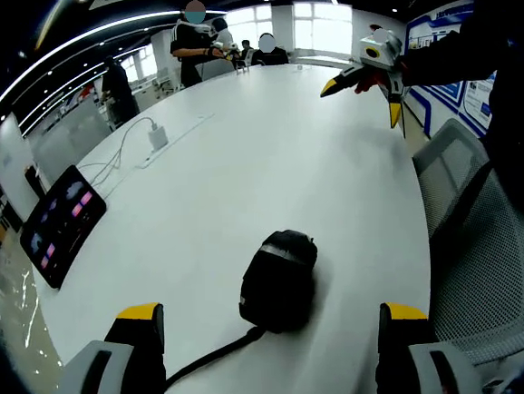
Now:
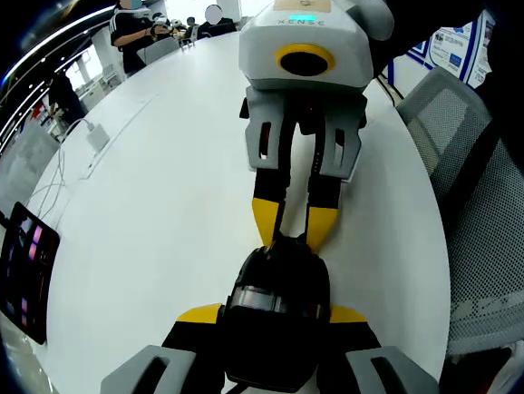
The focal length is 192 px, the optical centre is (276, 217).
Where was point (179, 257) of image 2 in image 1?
[219, 240]
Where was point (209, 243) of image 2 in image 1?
[243, 235]
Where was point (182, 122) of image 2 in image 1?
[235, 143]
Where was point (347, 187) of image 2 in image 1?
hidden
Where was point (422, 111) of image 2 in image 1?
[433, 161]
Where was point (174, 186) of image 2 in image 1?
[224, 191]
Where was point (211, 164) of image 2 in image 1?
[255, 182]
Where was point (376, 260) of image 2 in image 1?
[364, 272]
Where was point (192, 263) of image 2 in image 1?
[227, 246]
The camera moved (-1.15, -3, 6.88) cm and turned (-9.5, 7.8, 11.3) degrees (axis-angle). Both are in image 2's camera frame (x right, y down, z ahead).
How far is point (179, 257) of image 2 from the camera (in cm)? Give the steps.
Match in image 1: (219, 240)
Lens distortion: too large to triangulate
Depth ~ 16.6 cm
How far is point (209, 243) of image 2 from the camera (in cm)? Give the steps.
Match in image 1: (243, 235)
Lens distortion: small
Corrected for the turn = (243, 235) rotated by (9.5, -7.8, -11.3) degrees = (217, 212)
Parallax in y = 212 - 243 = -31 px
Pixels from centre = 212 - 217 = -5 px
Depth = (focal length * move down - pixels from centre * move ahead) / parallax = (192 * (-3) - (-5) * 6.88) / (-31) = (-576 - (-34.4)) / (-31) = -541.6 / (-31) = 17.5 cm
